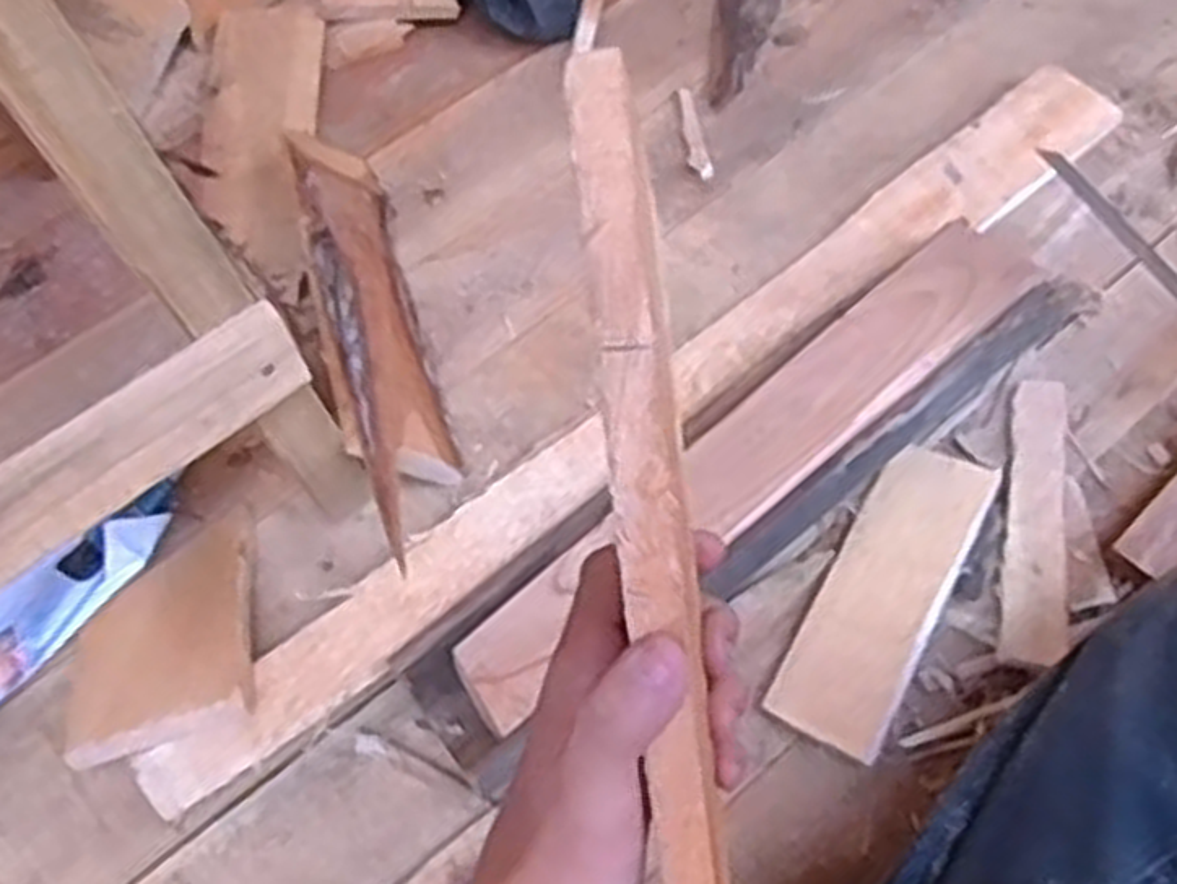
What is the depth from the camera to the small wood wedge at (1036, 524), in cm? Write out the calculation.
Opposite edges: (1047, 379), (1032, 665)
Actual size parallel to the image plane: about 15.7 cm
Size in pixels = sqrt((1047 - 1032)^2 + (665 - 379)^2) = 286 px
Focal length: about 1250 px
Distance from the camera = focal length * actual size / size in pixels = 1250 * 15.7 / 286 = 68.6 cm
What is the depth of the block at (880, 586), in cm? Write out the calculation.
Opposite edges: (943, 453), (812, 739)
Actual size parallel to the image plane: about 16.9 cm
Size in pixels = sqrt((943 - 812)^2 + (739 - 453)^2) = 315 px
Distance from the camera = focal length * actual size / size in pixels = 1250 * 16.9 / 315 = 67.1 cm
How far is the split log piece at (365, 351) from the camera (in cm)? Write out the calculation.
Opposite edges: (287, 142), (404, 545)
Actual size parallel to the image plane: about 24.1 cm
Size in pixels = sqrt((404 - 287)^2 + (545 - 142)^2) = 420 px
Distance from the camera = focal length * actual size / size in pixels = 1250 * 24.1 / 420 = 71.7 cm
